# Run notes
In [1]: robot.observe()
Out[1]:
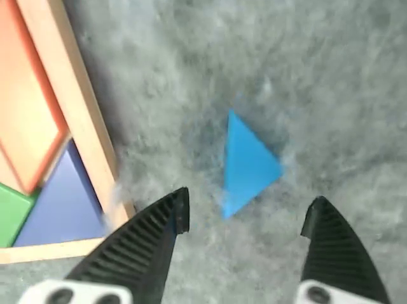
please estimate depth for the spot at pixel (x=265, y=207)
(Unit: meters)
0.131 metres
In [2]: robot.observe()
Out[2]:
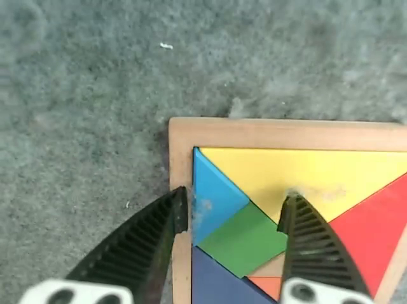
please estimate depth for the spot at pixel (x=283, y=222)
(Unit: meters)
0.116 metres
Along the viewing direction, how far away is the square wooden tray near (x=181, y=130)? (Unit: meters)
0.114 metres
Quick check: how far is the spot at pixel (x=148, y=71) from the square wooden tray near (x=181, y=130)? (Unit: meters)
0.026 metres
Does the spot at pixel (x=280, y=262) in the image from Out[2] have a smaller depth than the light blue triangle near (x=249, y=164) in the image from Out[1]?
No
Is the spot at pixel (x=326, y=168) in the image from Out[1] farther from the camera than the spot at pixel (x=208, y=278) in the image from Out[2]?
No
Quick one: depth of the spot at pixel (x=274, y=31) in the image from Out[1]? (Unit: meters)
0.097 metres
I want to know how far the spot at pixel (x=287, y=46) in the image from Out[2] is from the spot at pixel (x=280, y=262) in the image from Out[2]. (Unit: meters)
0.102 metres
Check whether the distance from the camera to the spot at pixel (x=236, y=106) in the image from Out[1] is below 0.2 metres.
Yes
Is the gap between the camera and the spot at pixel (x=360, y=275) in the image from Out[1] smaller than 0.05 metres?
No
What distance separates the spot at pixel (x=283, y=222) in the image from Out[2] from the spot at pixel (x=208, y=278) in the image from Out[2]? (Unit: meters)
0.056 metres
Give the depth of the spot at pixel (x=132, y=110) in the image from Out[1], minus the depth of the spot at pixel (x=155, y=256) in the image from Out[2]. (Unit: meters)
0.022 metres
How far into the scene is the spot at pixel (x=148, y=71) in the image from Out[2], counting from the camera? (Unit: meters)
0.109 metres
